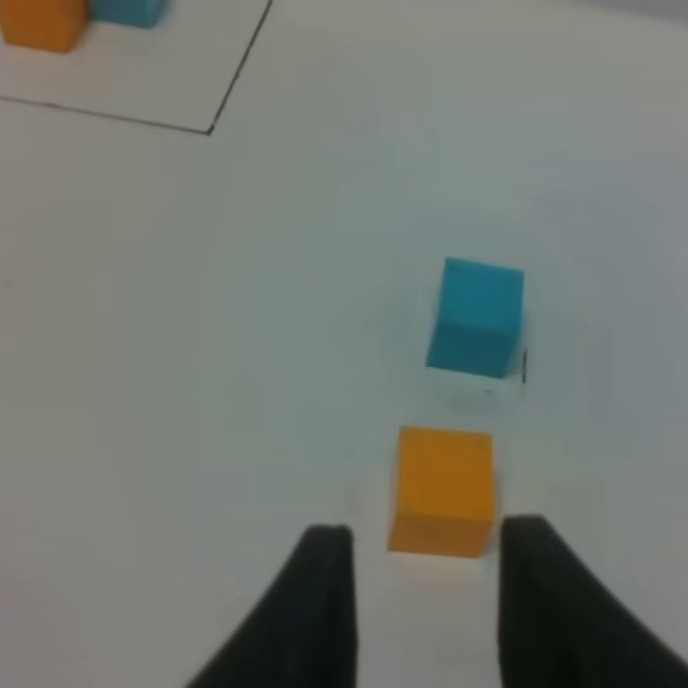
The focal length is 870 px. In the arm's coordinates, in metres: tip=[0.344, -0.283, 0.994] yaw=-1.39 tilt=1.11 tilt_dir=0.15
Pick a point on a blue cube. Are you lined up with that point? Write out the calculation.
Blue cube: pixel (476, 316)
Going straight down, the gripper lands: below the image
Error right in the image ≈ 0.060 m
Error up in the image ≈ 0.223 m
Image right, in the arm's axes = (cos(yaw), sin(yaw)) = (cos(-1.39), sin(-1.39)) = (0.180, -0.984)
Image up, in the arm's axes = (-sin(yaw), cos(yaw)) = (0.984, 0.180)
Move = error right × image right + error up × image up = 0.060 × (0.180, -0.984) + 0.223 × (0.984, 0.180) = (0.230, -0.019) m
New position = tip + move = (0.344, -0.283) + (0.230, -0.019) = (0.574, -0.302) m
Distance to move = √(0.230² + (-0.019)²) = 0.231 m
Lined up (within 0.02 m)? 0.231 ≥ 0.02, so no
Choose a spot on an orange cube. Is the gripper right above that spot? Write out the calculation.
Orange cube: pixel (442, 490)
Going straight down, the gripper lands: below the image
Error right in the image ≈ 0.038 m
Error up in the image ≈ 0.128 m
Image right, in the arm's axes = (cos(yaw), sin(yaw)) = (cos(-1.39), sin(-1.39)) = (0.180, -0.984)
Image up, in the arm's axes = (-sin(yaw), cos(yaw)) = (0.984, 0.180)
Move = error right × image right + error up × image up = 0.038 × (0.180, -0.984) + 0.128 × (0.984, 0.180) = (0.133, -0.014) m
New position = tip + move = (0.344, -0.283) + (0.133, -0.014) = (0.477, -0.297) m
Distance to move = √(0.133² + (-0.014)²) = 0.134 m
Lined up (within 0.02 m)? 0.134 ≥ 0.02, so no
